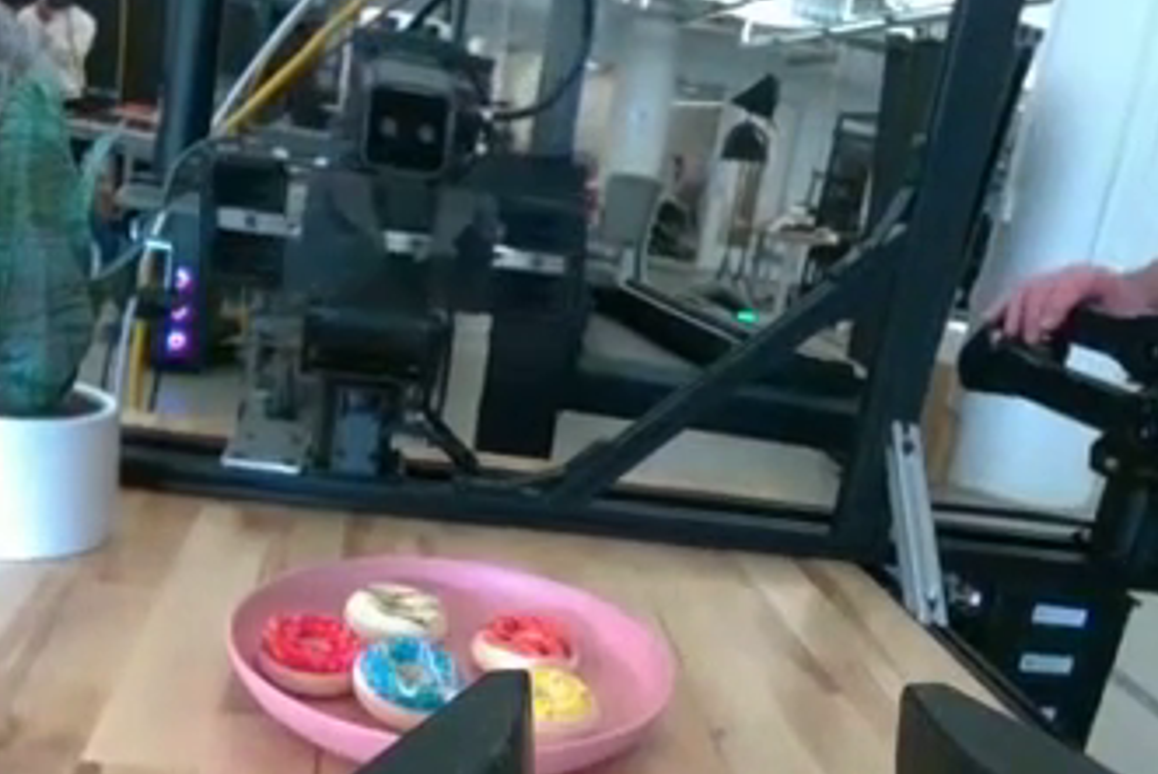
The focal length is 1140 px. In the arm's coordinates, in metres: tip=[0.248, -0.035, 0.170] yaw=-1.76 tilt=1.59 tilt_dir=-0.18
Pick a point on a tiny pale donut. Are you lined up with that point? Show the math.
Tiny pale donut: pixel (390, 607)
Where the gripper would land if lowered vertically: below the picture
Offset right in the picture ≈ -0.087 m
Offset up in the picture ≈ 0.337 m
Picture right, in the arm's axes = (cos(yaw), sin(yaw)) = (cos(-1.76), sin(-1.76)) = (-0.188, -0.982)
Picture up, in the arm's axes = (-sin(yaw), cos(yaw)) = (0.982, -0.188)
Move = offset right · picture right + offset up · picture up = -0.087 · (-0.188, -0.982) + 0.337 · (0.982, -0.188) = (0.347, 0.022) m
New position = tip + move = (0.248, -0.035) + (0.347, 0.022) = (0.595, -0.013) m
Distance to move = √(0.347² + 0.022²) = 0.348 m
Lined up (within 0.02 m)? 0.348 ≥ 0.02, so no
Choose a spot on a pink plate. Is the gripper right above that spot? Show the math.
Pink plate: pixel (484, 590)
Where the gripper would land if lowered vertically: below the picture
Offset right in the picture ≈ -0.054 m
Offset up in the picture ≈ 0.393 m
Picture right, in the arm's axes = (cos(yaw), sin(yaw)) = (cos(-1.76), sin(-1.76)) = (-0.188, -0.982)
Picture up, in the arm's axes = (-sin(yaw), cos(yaw)) = (0.982, -0.188)
Move = offset right · picture right + offset up · picture up = -0.054 · (-0.188, -0.982) + 0.393 · (0.982, -0.188) = (0.396, -0.021) m
New position = tip + move = (0.248, -0.035) + (0.396, -0.021) = (0.644, -0.056) m
Distance to move = √(0.396² + (-0.021)²) = 0.397 m
Lined up (within 0.02 m)? 0.397 ≥ 0.02, so no
